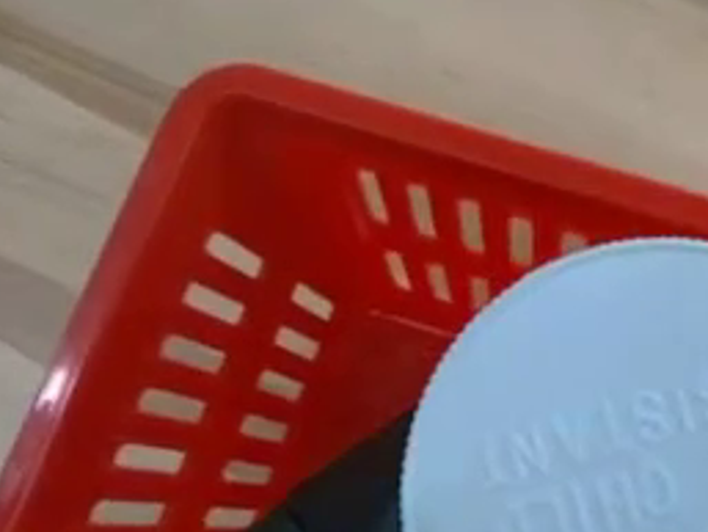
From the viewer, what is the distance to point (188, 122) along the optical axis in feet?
0.366

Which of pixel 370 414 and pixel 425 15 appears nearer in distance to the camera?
pixel 370 414

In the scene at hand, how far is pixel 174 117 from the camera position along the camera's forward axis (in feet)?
0.369

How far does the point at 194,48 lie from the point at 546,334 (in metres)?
0.124

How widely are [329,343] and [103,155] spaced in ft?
0.200

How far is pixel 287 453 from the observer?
5.76 inches

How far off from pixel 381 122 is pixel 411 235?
0.023 meters

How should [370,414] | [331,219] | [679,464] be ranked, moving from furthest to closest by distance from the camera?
[370,414] > [331,219] > [679,464]

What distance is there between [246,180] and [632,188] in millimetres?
49

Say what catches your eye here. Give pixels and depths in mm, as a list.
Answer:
- sixth bottle (668,494): 69 mm

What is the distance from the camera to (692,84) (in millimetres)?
155

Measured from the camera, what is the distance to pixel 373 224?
126 millimetres

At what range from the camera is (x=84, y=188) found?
0.179 meters

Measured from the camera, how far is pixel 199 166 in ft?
0.371

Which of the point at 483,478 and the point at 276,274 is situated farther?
the point at 276,274

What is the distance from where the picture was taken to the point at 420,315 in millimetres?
148

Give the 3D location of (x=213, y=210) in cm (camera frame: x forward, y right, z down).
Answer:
(11.7, -1.6, -0.7)

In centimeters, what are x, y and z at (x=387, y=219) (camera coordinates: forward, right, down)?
(12.4, 0.5, -0.6)
